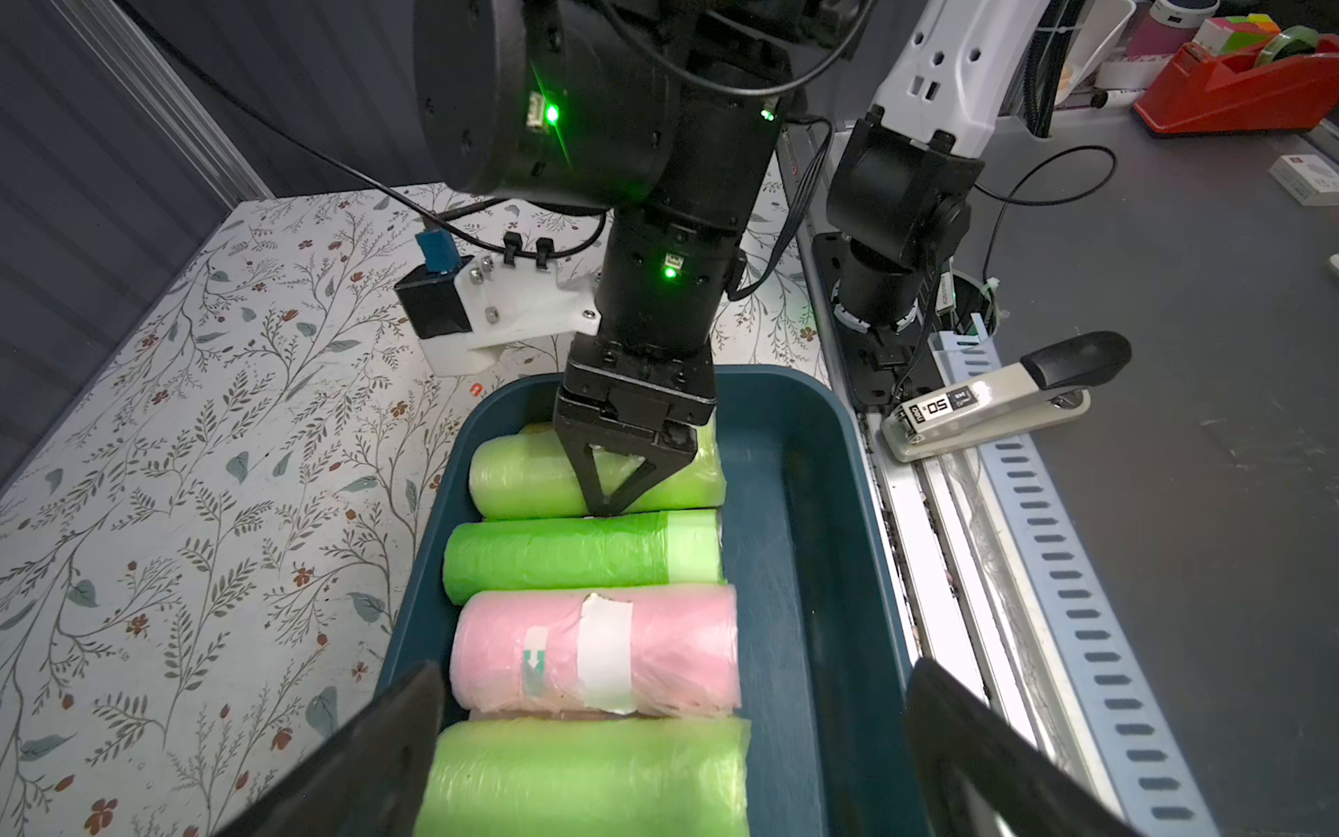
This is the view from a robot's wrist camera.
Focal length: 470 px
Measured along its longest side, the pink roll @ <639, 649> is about 13 cm.
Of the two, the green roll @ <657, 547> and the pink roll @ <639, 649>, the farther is the green roll.
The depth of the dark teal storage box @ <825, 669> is 27 cm.
